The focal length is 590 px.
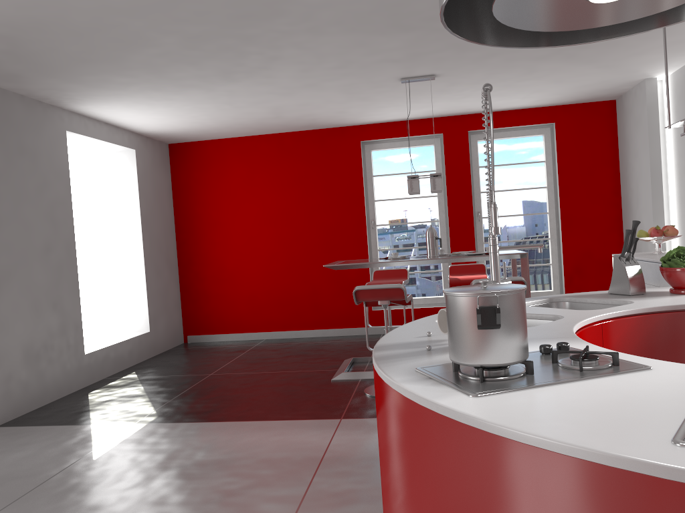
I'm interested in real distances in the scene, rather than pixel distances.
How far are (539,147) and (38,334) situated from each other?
5706 mm

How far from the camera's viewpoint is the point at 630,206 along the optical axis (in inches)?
260

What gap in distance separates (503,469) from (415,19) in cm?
339

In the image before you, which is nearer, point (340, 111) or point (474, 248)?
point (340, 111)

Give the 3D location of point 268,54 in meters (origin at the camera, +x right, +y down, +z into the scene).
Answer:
(-0.54, -1.48, 4.34)

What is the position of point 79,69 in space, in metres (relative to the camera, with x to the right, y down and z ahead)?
(-1.94, -1.38, 4.38)

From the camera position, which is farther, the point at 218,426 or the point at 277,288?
the point at 277,288

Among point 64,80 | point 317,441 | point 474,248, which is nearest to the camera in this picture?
point 317,441

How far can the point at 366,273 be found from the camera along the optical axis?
24.2 feet

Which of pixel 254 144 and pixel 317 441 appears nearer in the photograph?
pixel 317 441

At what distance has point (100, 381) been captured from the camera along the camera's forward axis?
5768 millimetres

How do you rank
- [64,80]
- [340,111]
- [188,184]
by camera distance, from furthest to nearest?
[188,184] > [340,111] > [64,80]

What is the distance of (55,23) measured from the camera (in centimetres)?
348

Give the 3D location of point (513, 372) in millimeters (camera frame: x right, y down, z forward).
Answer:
(384, 261, 1332)

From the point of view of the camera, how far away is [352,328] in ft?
24.3

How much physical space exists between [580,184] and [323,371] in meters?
3.82

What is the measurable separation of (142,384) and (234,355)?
129cm

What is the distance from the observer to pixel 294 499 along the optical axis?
9.21 feet

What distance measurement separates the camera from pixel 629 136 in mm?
6472

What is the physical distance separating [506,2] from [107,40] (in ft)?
11.0

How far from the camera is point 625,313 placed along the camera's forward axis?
2207mm

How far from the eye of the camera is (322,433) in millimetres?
3749

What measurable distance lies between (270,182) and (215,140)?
0.91 metres
